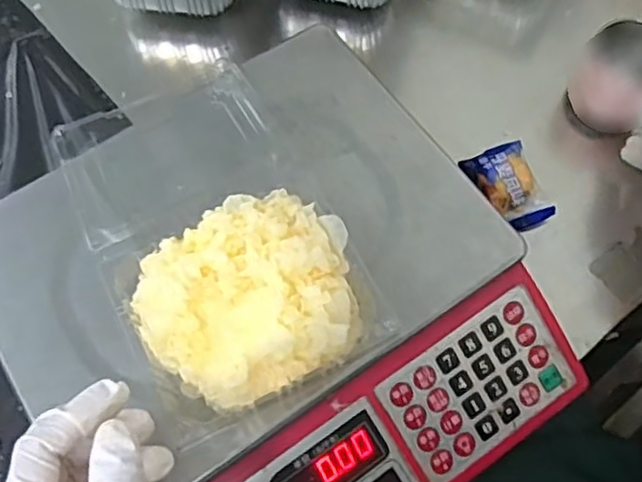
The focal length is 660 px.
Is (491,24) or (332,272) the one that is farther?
(491,24)

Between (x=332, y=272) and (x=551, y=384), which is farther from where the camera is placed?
(x=551, y=384)

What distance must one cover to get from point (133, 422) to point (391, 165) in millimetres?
218

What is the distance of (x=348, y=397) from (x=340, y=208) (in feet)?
0.366

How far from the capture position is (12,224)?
0.409m

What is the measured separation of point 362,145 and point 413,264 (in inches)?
3.46

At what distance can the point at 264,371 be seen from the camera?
1.119 feet

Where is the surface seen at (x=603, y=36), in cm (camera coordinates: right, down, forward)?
(22.1, -16.0, 52.0)

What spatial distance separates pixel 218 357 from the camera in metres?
0.338

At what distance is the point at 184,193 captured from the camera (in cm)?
41.5

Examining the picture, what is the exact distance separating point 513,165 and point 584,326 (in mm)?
134

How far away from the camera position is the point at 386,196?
16.14 inches

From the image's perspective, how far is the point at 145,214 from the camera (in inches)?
16.08

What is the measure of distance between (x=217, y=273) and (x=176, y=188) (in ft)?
0.318

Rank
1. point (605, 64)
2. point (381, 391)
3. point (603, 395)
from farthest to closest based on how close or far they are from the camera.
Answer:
point (603, 395) → point (605, 64) → point (381, 391)

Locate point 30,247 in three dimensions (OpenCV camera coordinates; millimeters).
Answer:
(-176, 4, 403)

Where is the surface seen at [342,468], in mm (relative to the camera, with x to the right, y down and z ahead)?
(13, 135, 395)

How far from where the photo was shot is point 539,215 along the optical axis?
1.726ft

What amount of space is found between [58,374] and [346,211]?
0.187 meters

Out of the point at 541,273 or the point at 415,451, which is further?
the point at 541,273

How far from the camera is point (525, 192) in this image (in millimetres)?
519

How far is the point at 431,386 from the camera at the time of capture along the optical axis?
16.12 inches

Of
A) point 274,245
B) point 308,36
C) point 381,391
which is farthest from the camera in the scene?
point 308,36
